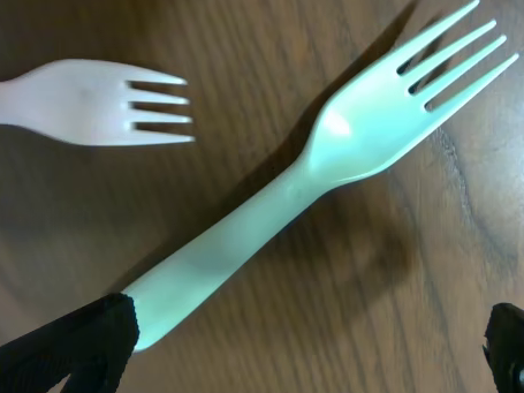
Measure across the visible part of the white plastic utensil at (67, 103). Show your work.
Real size ~ 2.5 cm
Edges: (67, 60), (67, 141)
Size in pixels = 141 - 60 = 81 px
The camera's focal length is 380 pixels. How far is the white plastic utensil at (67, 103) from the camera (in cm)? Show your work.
Depth = focal length * real size / size in pixels = 380 * 2.5 / 81 = 11.7 cm
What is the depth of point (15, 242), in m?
0.140
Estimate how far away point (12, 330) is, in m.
0.156
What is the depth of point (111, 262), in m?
0.137
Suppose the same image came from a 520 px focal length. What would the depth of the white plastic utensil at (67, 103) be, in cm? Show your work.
Depth = focal length * real size / size in pixels = 520 * 2.5 / 81 = 16.0 cm
